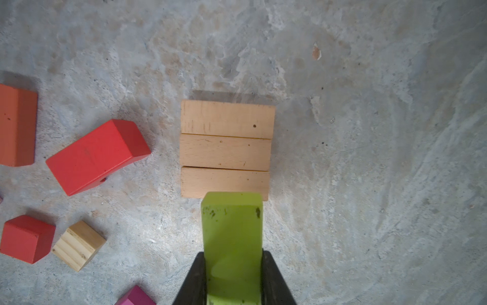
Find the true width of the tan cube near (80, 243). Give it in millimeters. 32
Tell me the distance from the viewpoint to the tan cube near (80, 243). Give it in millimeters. 152
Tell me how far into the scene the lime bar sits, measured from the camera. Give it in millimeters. 82
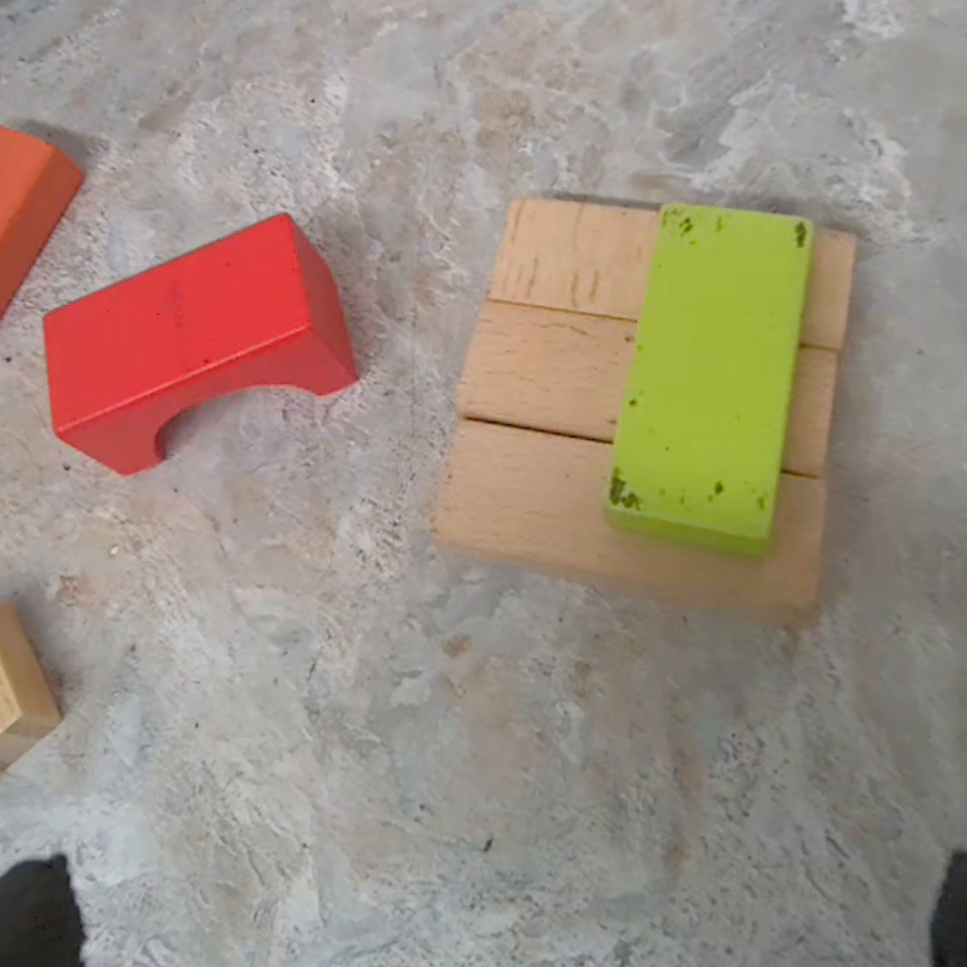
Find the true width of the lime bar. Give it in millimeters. 29
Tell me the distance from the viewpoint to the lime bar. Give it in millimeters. 184
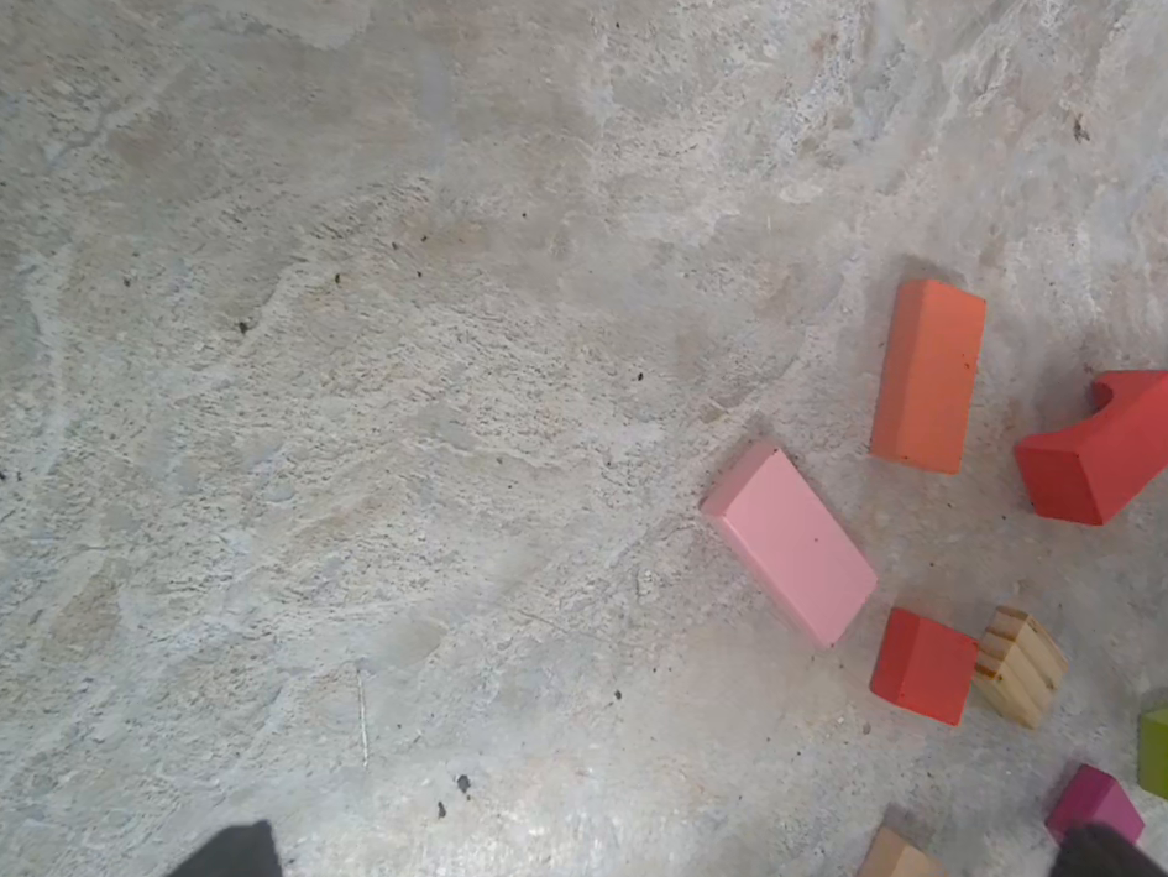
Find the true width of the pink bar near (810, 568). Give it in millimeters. 32
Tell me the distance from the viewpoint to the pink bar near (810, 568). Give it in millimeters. 266
